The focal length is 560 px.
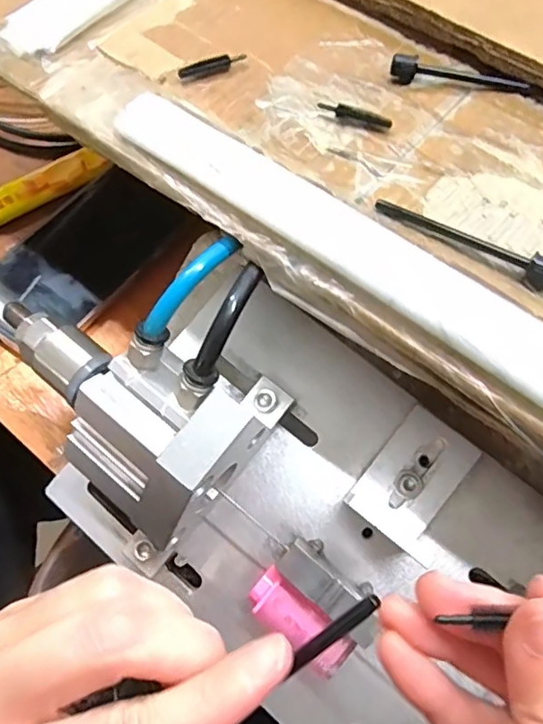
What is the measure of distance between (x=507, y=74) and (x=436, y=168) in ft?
0.23

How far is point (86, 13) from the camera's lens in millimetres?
282

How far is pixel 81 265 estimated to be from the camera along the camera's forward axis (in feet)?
1.55

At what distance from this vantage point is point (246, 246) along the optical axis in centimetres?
22.5

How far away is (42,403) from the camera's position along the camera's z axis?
12.93 inches

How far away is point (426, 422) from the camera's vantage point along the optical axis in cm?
26.8

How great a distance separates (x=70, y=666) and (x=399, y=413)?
0.618ft

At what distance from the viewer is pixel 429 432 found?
10.47 inches

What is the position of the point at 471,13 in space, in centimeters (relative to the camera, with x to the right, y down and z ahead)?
(9.5, -16.6, 26.8)

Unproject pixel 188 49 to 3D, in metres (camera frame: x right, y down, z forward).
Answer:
(-0.042, -0.156, 0.280)

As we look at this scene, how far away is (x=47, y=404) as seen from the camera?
0.33m

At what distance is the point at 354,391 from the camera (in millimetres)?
282

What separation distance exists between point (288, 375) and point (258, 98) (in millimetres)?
133

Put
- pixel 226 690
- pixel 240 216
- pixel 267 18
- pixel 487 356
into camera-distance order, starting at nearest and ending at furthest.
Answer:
1. pixel 226 690
2. pixel 487 356
3. pixel 240 216
4. pixel 267 18

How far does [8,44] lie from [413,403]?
0.27 meters

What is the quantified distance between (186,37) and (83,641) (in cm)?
27.7

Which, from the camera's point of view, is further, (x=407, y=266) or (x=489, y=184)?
(x=489, y=184)

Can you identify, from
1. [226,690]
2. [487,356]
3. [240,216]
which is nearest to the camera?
[226,690]

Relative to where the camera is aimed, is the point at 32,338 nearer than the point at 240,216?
No

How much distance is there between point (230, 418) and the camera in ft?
0.71

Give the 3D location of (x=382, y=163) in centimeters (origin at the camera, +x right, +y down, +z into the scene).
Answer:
(4.9, -8.7, 24.5)

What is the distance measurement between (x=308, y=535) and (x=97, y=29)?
27.3 cm

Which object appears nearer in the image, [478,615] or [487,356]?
[478,615]
